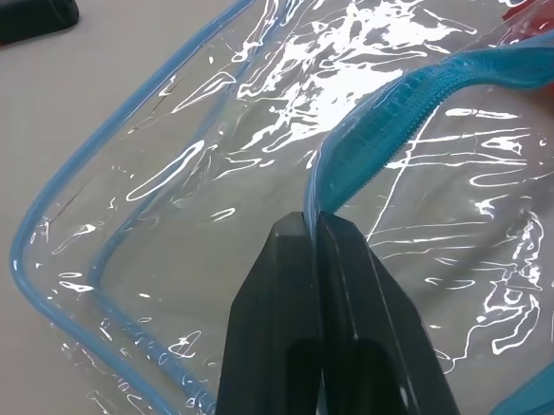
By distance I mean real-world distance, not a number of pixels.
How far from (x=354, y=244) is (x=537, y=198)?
0.351 ft

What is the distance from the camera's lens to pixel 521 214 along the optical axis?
137 mm

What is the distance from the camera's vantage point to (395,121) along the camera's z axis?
9.7cm

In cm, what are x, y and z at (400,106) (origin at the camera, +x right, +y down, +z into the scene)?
(3.3, -2.7, 9.7)

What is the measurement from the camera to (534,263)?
128 millimetres

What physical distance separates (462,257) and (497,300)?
1.8cm

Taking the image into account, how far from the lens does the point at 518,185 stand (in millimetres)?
143

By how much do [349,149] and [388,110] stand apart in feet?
0.049

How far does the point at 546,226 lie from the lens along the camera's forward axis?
0.134 meters

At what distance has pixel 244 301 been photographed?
0.216ft

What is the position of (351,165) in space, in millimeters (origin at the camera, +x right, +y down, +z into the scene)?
(19, -11, 96)

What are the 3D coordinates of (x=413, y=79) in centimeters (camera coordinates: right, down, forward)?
(3.7, -3.5, 10.0)

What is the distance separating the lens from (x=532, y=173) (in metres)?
0.145

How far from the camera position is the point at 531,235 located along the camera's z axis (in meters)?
0.133

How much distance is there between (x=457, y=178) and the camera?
0.147 m
